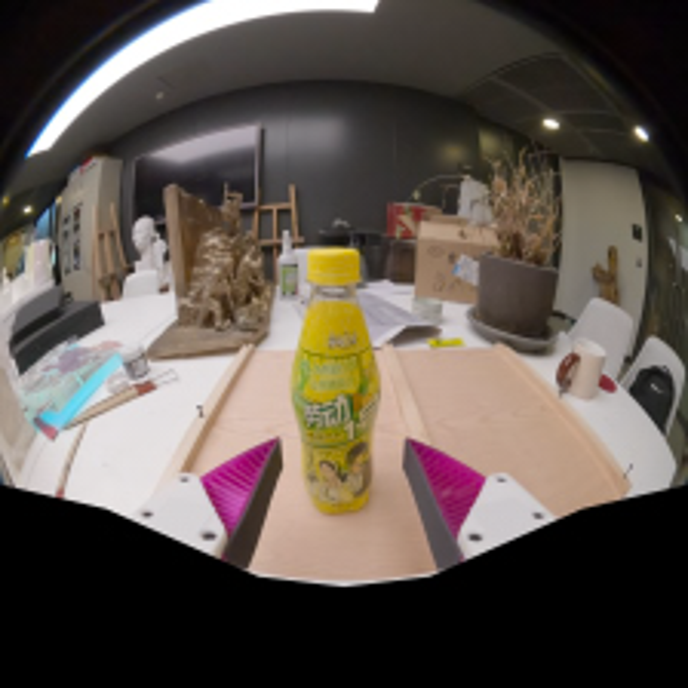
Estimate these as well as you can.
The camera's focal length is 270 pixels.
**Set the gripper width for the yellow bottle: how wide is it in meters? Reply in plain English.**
Measured across, the yellow bottle comes to 0.05 meters.

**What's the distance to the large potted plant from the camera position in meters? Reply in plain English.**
From the lens, the large potted plant is about 0.50 meters away.

